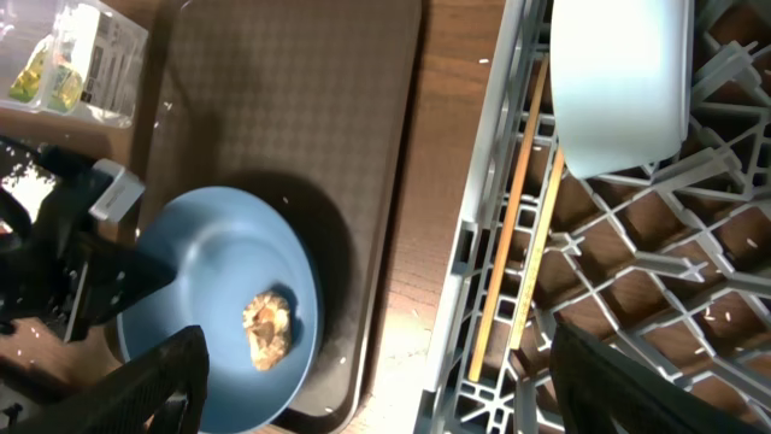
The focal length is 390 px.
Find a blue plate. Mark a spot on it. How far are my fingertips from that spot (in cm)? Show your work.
Where the fingertips would meet: at (380, 358), depth ≈ 9.5 cm
Blue plate: at (218, 234), depth ≈ 35.8 cm
Forward = object depth - fingertip depth = 35.8 - 9.5 = 26.3 cm
Right of the fingertips ≈ -14.9 cm
Down from the fingertips ≈ -1.7 cm
Total distance = √(forward² + right² + down²) = √(26.3² + (-14.9)² + (-1.7)²) = 30.3 cm
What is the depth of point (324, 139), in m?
0.35
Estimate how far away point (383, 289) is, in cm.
32.7
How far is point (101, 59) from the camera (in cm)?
37.6
